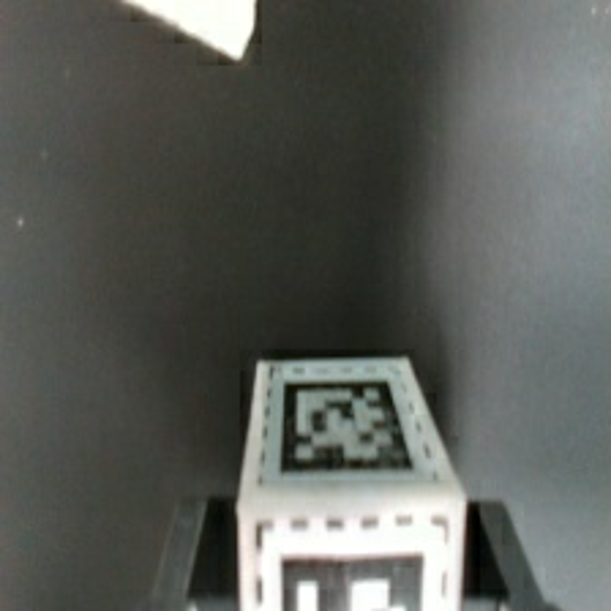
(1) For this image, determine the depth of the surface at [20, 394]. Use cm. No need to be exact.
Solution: 9 cm
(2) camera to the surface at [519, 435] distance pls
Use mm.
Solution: 96 mm
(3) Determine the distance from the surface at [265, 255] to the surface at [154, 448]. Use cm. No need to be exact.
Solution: 4 cm
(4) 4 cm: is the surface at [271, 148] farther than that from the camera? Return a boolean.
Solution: True
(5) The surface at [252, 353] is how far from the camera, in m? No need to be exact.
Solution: 0.09 m
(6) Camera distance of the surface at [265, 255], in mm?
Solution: 90 mm
